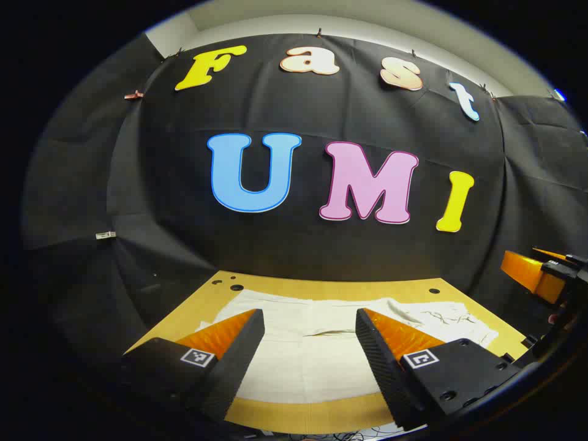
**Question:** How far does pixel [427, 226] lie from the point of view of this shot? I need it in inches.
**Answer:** That's 25.7 in.

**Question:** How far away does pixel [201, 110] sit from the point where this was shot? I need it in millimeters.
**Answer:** That's 618 mm.

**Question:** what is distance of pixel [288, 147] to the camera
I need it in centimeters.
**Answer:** I'd say 63.3 cm.

